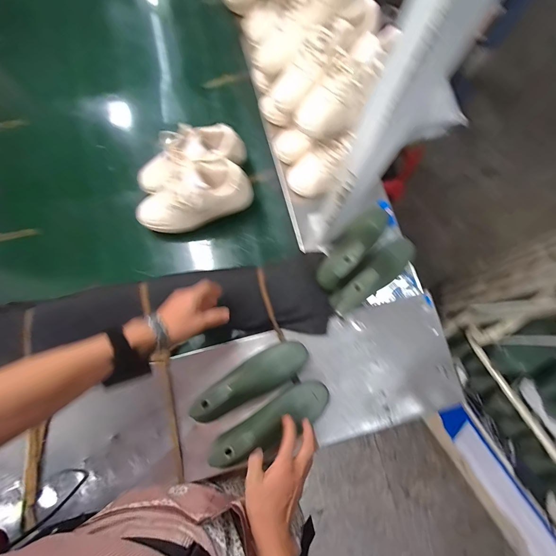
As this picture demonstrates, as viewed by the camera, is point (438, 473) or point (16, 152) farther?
point (438, 473)

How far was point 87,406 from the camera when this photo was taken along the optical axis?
0.601m

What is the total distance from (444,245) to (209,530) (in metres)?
1.424

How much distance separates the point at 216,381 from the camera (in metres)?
0.607

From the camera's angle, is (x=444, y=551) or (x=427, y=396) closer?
(x=427, y=396)

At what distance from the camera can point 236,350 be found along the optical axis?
0.634 meters

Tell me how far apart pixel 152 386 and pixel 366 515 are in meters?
1.137

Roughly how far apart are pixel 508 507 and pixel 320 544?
75.0 centimetres

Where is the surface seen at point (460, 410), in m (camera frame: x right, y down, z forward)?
(0.641, 0.465, 1.035)

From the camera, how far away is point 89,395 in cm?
60.2

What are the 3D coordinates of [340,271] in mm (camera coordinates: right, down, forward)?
(124, -13, 586)

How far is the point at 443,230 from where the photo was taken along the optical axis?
1.380m

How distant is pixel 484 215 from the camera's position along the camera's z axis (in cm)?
163.9

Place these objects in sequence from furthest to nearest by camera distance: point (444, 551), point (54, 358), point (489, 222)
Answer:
point (489, 222), point (444, 551), point (54, 358)

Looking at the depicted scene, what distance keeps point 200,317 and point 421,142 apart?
135.1 centimetres

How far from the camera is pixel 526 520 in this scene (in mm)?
1085

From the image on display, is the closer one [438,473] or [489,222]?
[438,473]

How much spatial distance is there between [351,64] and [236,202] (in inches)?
13.98

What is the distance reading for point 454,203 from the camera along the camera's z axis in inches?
66.27

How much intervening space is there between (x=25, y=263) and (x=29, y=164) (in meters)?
0.370

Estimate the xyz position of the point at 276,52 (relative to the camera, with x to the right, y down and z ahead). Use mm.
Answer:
(-4, -515, 673)

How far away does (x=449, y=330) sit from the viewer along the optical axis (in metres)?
0.763

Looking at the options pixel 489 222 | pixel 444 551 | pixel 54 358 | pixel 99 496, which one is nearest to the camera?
pixel 54 358
